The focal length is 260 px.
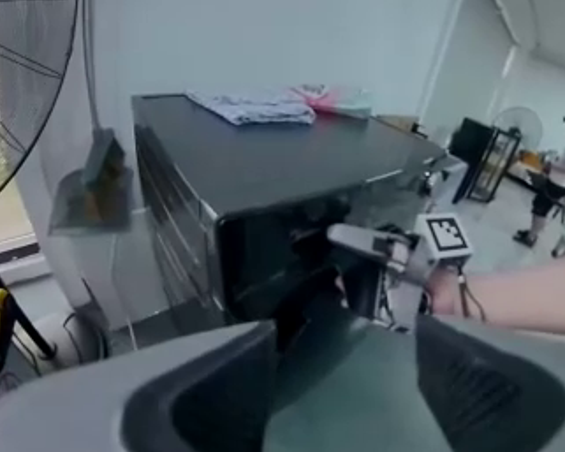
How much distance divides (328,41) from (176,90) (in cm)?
73.1

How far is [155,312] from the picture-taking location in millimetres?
1100

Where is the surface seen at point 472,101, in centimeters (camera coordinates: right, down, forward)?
(279.9, -183.9, 303.8)

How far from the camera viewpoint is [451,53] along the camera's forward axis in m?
1.950

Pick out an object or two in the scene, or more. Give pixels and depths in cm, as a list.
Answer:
- machine (238,185): 32.0 cm

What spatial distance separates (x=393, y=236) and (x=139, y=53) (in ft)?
2.904

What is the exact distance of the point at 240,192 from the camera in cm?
30.6

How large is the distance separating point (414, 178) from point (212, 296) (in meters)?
0.436

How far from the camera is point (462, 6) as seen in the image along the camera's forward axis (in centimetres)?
160.7

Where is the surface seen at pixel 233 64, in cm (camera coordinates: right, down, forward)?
(-20.4, -59.3, 89.1)

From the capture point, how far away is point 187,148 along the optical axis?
1.256 ft

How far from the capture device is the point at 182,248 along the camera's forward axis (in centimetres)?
43.7

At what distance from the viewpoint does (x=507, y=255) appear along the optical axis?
2294 millimetres

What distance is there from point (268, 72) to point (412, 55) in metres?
1.238

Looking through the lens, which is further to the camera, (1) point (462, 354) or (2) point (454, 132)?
(2) point (454, 132)

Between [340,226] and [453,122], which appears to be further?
[453,122]

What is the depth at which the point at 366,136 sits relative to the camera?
1.843ft

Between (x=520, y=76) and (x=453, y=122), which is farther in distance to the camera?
(x=520, y=76)
